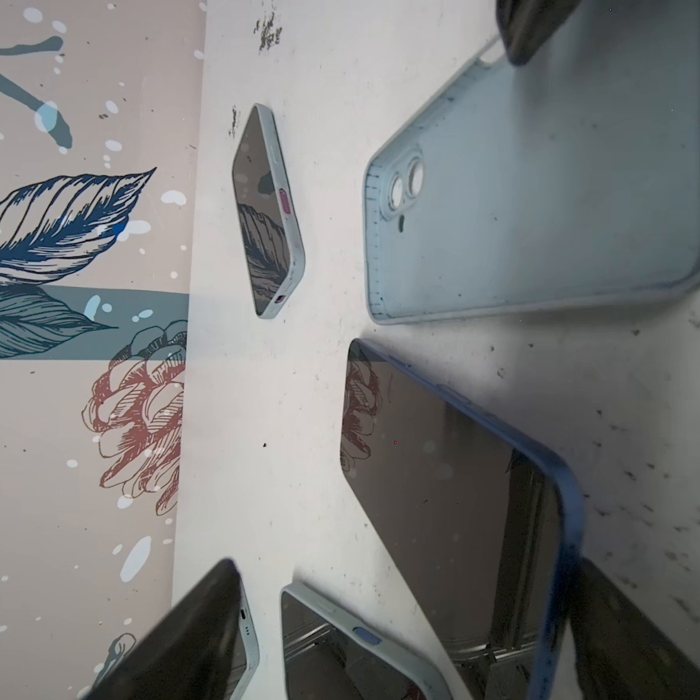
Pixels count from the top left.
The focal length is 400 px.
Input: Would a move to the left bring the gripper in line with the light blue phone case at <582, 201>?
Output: nope
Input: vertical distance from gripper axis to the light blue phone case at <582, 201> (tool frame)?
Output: 7.1 cm up
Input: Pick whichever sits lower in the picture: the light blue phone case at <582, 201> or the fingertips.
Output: the fingertips
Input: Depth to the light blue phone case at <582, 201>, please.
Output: 12.0 cm
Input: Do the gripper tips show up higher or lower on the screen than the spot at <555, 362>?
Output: lower
